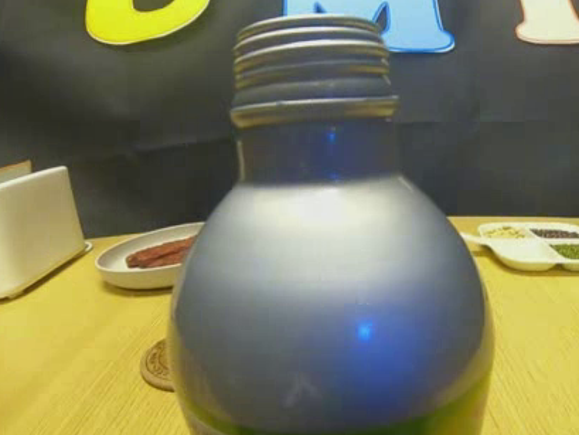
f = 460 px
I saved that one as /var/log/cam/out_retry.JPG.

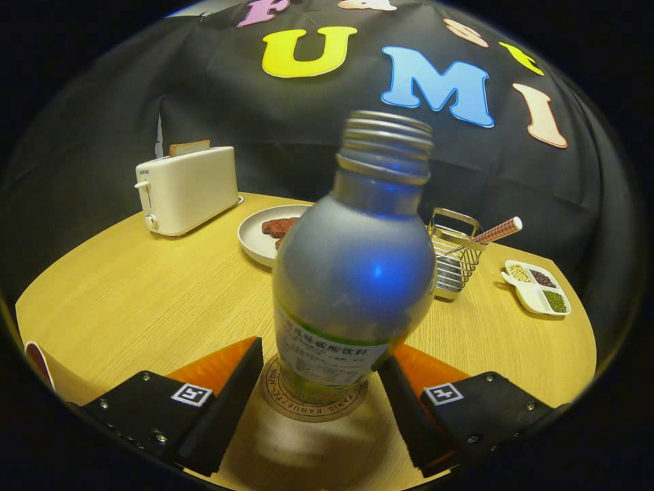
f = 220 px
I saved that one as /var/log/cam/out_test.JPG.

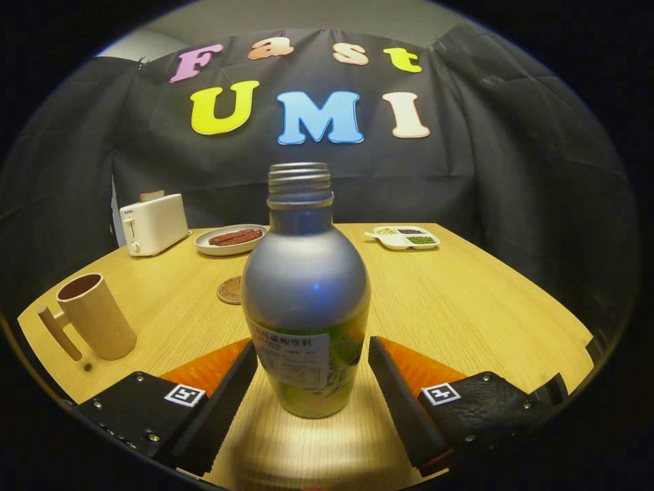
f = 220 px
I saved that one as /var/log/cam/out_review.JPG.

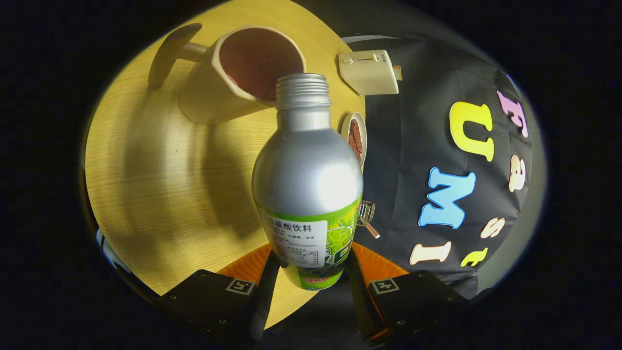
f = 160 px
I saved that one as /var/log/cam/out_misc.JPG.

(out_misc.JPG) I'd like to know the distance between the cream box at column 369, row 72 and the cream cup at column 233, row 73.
Somewhere around 35.1 cm.
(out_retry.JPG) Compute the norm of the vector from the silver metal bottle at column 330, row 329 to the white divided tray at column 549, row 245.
roughly 45.8 cm
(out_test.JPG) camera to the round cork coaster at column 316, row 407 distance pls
About 12.3 cm.
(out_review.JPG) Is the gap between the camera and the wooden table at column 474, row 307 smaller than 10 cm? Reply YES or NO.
NO
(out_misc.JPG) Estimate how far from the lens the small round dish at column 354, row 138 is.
47.2 cm from the camera.
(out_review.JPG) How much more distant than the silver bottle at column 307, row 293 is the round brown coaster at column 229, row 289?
Roughly 23.8 cm farther from the camera.
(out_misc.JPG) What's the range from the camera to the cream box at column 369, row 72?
The depth is 31.2 cm.
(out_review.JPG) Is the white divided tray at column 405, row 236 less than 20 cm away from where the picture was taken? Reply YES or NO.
NO
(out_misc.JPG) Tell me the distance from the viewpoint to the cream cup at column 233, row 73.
That's 14.8 cm.
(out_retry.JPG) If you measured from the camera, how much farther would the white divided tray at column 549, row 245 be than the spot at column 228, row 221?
Just about 35.5 cm.
